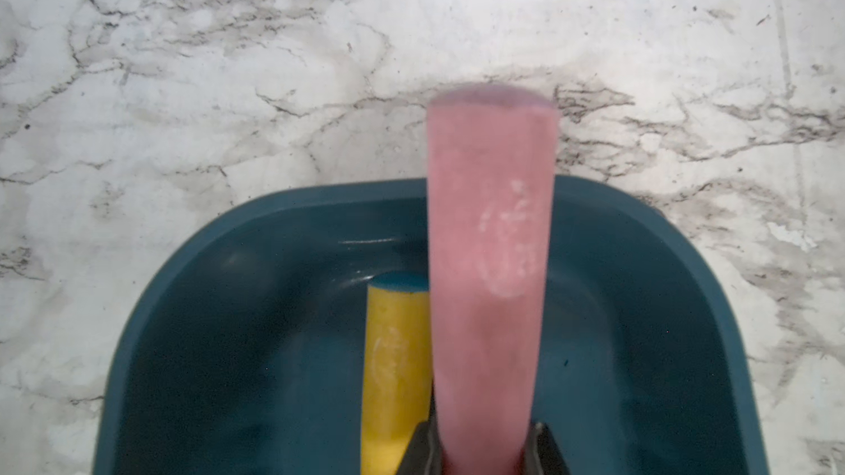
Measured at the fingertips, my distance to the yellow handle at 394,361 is 4 centimetres.
